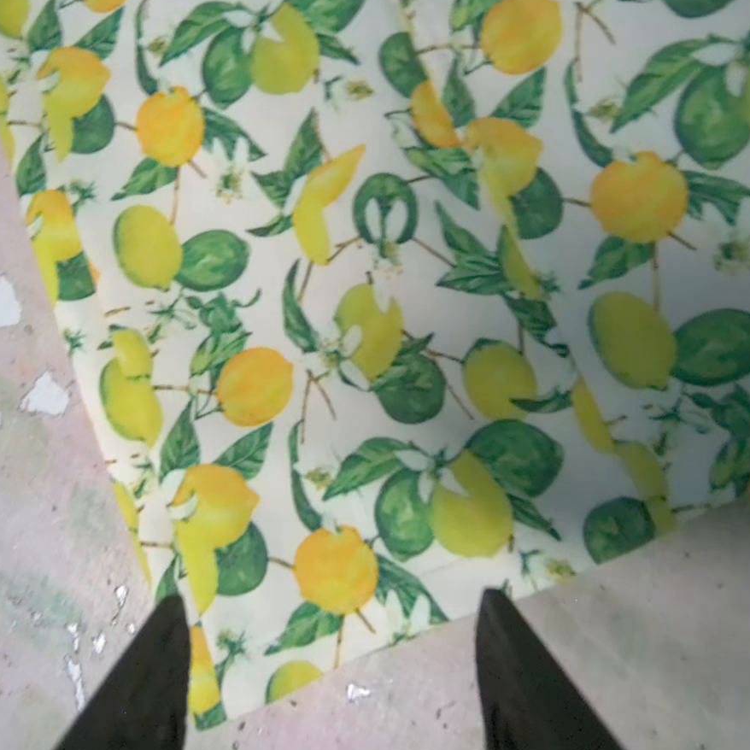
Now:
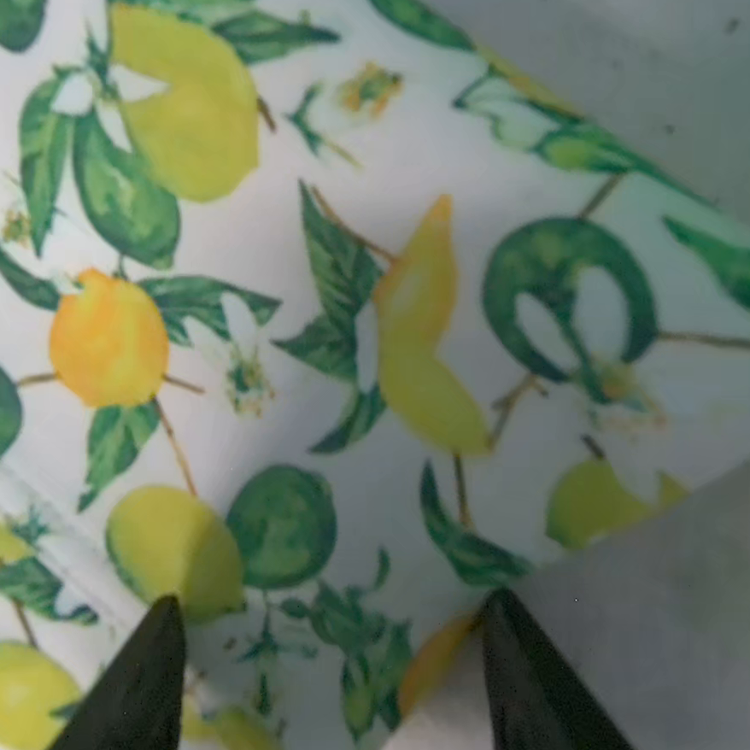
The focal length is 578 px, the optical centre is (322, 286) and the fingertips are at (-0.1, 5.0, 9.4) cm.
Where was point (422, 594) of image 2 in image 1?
out of view
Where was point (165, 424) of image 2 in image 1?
[654, 261]
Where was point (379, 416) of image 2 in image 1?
out of view
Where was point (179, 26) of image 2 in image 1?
out of view
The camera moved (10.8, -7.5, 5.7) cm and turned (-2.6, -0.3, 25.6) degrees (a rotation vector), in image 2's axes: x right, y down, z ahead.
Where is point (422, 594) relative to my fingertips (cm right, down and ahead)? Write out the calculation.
Same point in image 1: out of view, so can't triangulate
Depth by eye ≈ 8.8 cm
Right of the camera ≈ 1.5 cm
Down from the camera ≈ 4.4 cm
From the fingertips = (right, down, depth) - fingertips = (1.5, 4.4, 8.8) - (-0.1, 5.0, 9.4) = (1.6, -0.6, -0.6) cm
Between the fingers? yes
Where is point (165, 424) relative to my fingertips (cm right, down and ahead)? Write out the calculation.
Same point in image 1: (654, 261)
Lens distortion: small
Without the rotation = (654, 261) rotated by (2.6, 0.3, -25.6) degrees = (611, 92)
Disparity in x = 611 - 165 = 446 px
Pixels from centre = 611 - 322 = 289 px
Depth = (focal length × move right - pixels from centre × move ahead) / disparity = (578 × 10.8 - 289 × 5.7) / 446 = (6242.4 - 1647.3) / 446 = 4595.1 / 446 = 10.3 cm
Right of the camera ≈ -2.8 cm
Down from the camera ≈ 2.3 cm
From the fingertips = (right, down, depth) - fingertips = (-2.8, 2.3, 10.3) - (-0.1, 5.0, 9.4) = (-2.7, -2.7, 0.9) cm
Between the fingers? no
